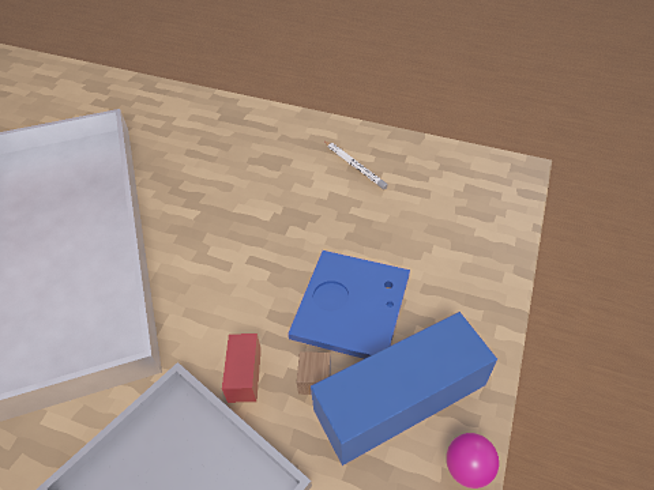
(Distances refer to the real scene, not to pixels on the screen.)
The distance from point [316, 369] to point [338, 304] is 8.8 cm.
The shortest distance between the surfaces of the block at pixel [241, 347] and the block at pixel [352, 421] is 5.4 cm.
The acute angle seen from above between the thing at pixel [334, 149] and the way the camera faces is 38 degrees.
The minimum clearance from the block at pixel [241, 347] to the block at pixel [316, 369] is 3.9 cm.
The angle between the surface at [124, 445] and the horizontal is 0 degrees.
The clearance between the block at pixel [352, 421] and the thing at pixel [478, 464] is 3.2 cm.
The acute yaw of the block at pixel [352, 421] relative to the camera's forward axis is 65 degrees.
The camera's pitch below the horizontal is 50 degrees.
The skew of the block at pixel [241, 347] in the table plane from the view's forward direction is 2 degrees.
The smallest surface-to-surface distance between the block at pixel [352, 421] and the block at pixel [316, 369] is 0.7 cm.
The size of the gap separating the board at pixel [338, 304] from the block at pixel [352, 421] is 0.9 cm.
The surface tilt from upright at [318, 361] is 90 degrees.
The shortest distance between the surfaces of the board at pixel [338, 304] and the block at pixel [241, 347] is 2.9 cm.
